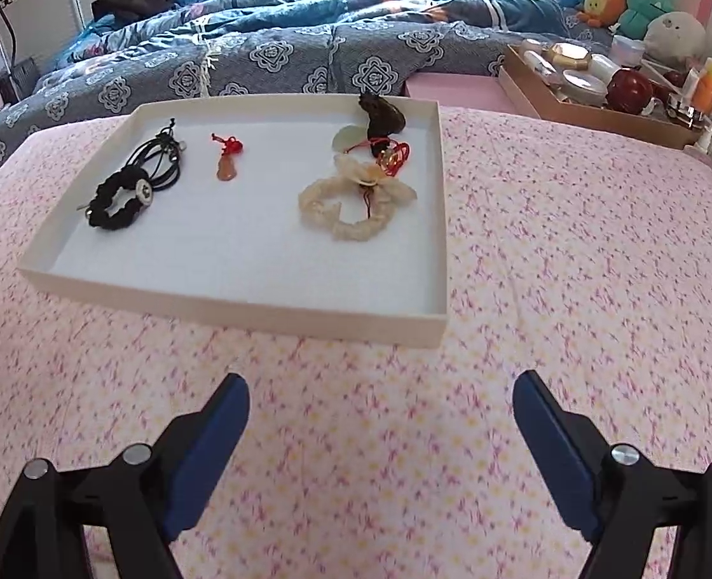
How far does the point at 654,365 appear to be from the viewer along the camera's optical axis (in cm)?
20.5

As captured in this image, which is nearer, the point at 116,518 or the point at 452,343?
the point at 116,518

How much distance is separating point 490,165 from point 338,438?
264 millimetres

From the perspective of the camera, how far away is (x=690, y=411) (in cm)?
18.1

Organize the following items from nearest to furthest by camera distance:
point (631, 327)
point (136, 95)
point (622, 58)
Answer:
1. point (631, 327)
2. point (622, 58)
3. point (136, 95)

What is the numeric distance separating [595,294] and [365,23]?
0.72 metres

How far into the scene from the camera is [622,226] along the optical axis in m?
0.28

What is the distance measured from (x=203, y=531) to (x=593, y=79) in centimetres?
68.1

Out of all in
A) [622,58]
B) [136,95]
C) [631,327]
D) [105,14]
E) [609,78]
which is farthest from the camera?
[105,14]

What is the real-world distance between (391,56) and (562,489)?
27.59 inches

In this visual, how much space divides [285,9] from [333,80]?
691mm

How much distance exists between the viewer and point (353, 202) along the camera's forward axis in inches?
11.56

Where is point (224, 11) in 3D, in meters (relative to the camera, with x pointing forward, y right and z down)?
(1.128, -0.510, -1.021)

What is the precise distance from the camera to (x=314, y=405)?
0.21 metres

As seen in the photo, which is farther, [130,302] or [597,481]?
[130,302]

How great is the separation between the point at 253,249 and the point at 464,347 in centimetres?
15.9

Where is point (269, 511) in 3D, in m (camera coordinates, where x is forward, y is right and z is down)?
(0.174, -0.045, 0.113)

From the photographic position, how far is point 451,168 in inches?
12.75

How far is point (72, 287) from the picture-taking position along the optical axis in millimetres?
230

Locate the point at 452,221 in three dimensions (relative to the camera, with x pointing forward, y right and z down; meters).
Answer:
(0.286, 0.073, -0.051)

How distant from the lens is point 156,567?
0.05 meters

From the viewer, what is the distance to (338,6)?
1010mm

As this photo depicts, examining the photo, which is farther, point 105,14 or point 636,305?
point 105,14
